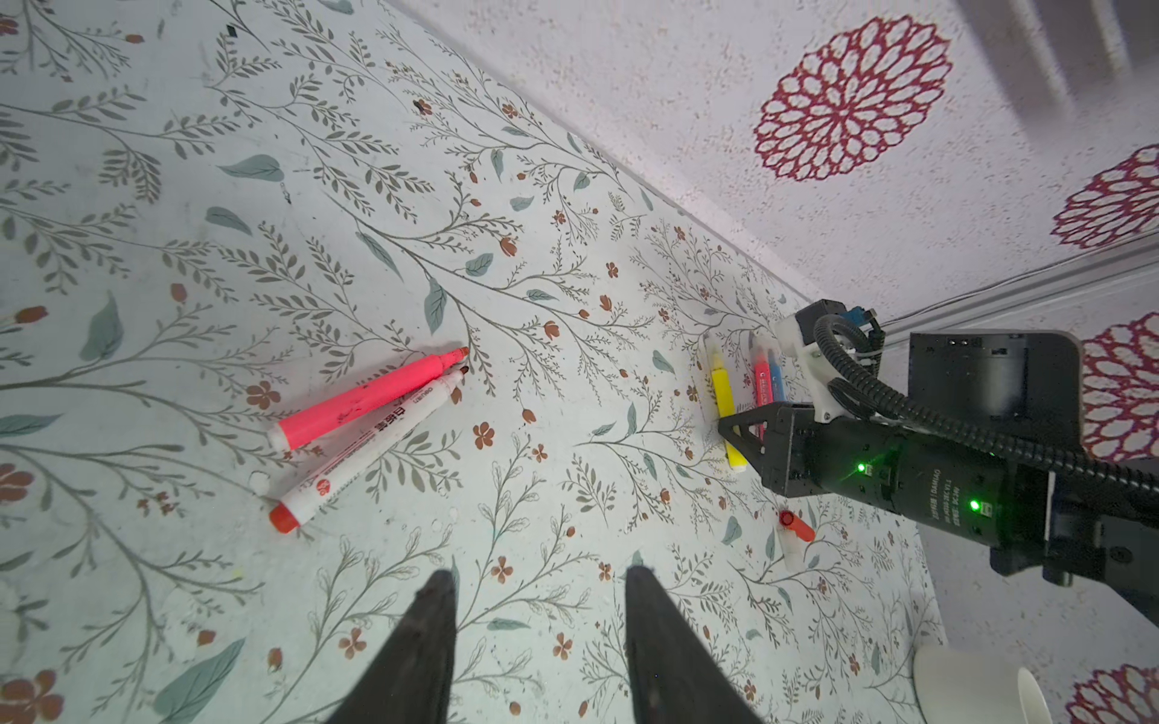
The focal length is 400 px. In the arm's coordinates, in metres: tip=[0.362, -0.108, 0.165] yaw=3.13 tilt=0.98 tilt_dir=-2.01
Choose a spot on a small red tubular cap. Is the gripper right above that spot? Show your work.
Small red tubular cap: pixel (284, 519)
Going straight down, the gripper lands at: (384, 563)
Error right in the picture: about -0.052 m
Error up in the picture: about 0.020 m
Picture right, in the arm's axes = (cos(yaw), sin(yaw)) = (cos(3.13), sin(3.13)) = (-1.000, 0.012)
Picture up, in the arm's axes = (-sin(yaw), cos(yaw)) = (-0.012, -1.000)
Move = error right * picture right + error up * picture up = -0.052 * (-1.000, 0.012) + 0.020 * (-0.012, -1.000) = (0.052, -0.021) m
New position = tip + move = (0.362, -0.108) + (0.052, -0.021) = (0.414, -0.129) m
Distance to move = sqrt(0.052^2 + (-0.021)^2) = 0.056 m
Lined up (within 0.02 m)? 0.056 >= 0.02, so no
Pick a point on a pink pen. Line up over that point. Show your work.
Pink pen: pixel (344, 408)
Going straight down, the gripper lands at: (384, 563)
Error right in the picture: about -0.034 m
Error up in the picture: about 0.074 m
Picture right, in the arm's axes = (cos(yaw), sin(yaw)) = (cos(3.13), sin(3.13)) = (-1.000, 0.012)
Picture up, in the arm's axes = (-sin(yaw), cos(yaw)) = (-0.012, -1.000)
Move = error right * picture right + error up * picture up = -0.034 * (-1.000, 0.012) + 0.074 * (-0.012, -1.000) = (0.033, -0.074) m
New position = tip + move = (0.362, -0.108) + (0.033, -0.074) = (0.395, -0.182) m
Distance to move = sqrt(0.033^2 + (-0.074)^2) = 0.081 m
Lined up already (within 0.02 m)? 0.081 >= 0.02, so no
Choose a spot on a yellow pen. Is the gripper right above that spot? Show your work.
Yellow pen: pixel (722, 388)
Going straight down, the gripper lands at: (384, 563)
Error right in the picture: about 0.317 m
Error up in the picture: about 0.145 m
Picture right, in the arm's axes = (cos(yaw), sin(yaw)) = (cos(3.13), sin(3.13)) = (-1.000, 0.012)
Picture up, in the arm's axes = (-sin(yaw), cos(yaw)) = (-0.012, -1.000)
Move = error right * picture right + error up * picture up = 0.317 * (-1.000, 0.012) + 0.145 * (-0.012, -1.000) = (-0.319, -0.141) m
New position = tip + move = (0.362, -0.108) + (-0.319, -0.141) = (0.043, -0.249) m
Distance to move = sqrt((-0.319)^2 + (-0.141)^2) = 0.349 m
Lined up (within 0.02 m)? 0.349 >= 0.02, so no
